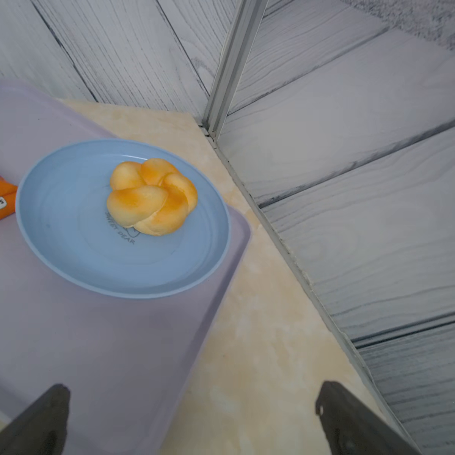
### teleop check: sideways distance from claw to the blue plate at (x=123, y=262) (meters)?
0.061 m left

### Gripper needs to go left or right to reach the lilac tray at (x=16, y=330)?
left

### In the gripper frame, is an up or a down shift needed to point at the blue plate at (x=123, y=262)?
down

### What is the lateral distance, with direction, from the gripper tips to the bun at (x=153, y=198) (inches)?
1.5 in left

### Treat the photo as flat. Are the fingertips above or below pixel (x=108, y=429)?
above

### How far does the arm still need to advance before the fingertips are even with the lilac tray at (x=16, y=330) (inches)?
roughly 2.5 in

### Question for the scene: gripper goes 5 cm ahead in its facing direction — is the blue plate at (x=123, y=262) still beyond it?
yes

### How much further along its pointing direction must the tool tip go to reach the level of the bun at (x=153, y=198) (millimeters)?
roughly 152 mm

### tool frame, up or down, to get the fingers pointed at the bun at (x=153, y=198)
up

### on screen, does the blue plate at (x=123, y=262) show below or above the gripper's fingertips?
above

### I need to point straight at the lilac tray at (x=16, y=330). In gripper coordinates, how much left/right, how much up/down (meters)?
0.119 m left / 0.037 m down

